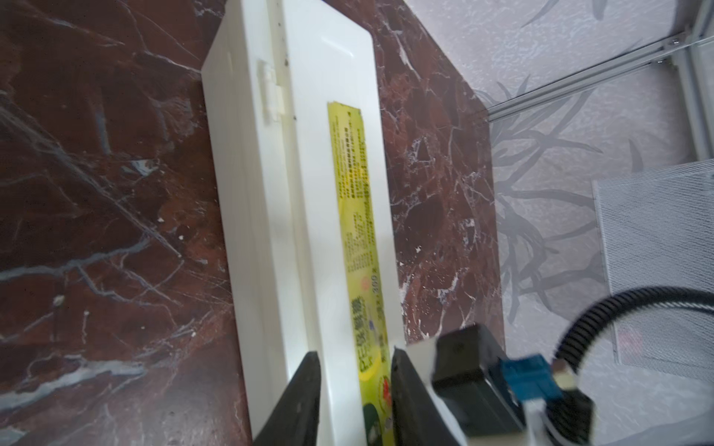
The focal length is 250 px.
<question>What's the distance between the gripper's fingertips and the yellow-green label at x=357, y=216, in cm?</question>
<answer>It measures 8.5 cm.</answer>
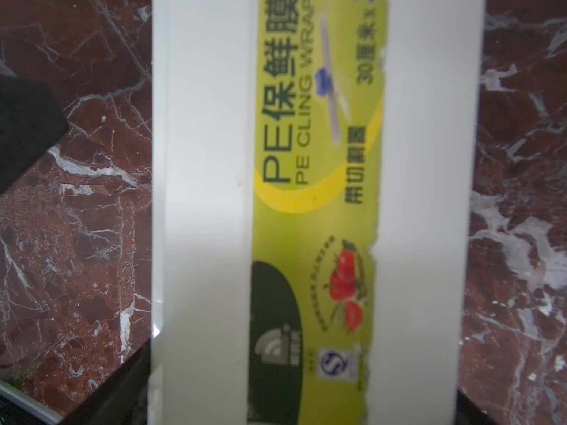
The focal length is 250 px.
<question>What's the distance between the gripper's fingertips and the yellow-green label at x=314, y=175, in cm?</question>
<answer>It measures 6.7 cm.</answer>
